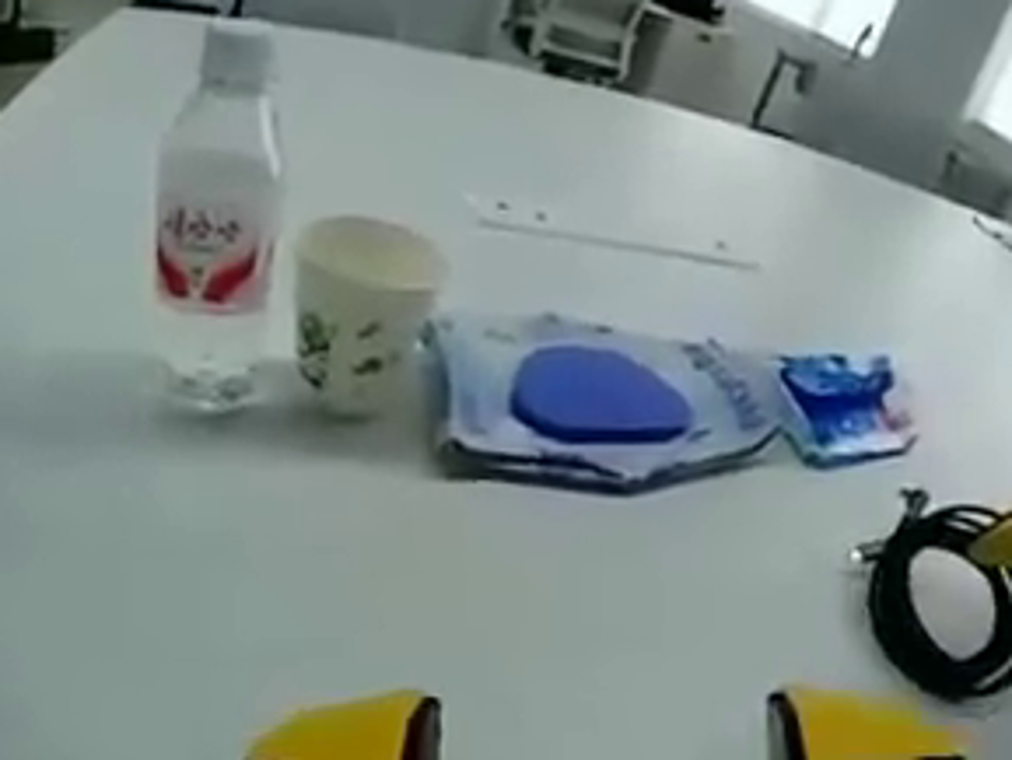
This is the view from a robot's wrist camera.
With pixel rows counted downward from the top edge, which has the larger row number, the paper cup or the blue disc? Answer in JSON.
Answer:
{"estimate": "the blue disc"}
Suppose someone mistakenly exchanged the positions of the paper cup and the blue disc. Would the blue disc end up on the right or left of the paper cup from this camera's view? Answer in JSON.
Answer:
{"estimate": "left"}
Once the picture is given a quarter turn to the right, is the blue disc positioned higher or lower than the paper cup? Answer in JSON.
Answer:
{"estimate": "lower"}
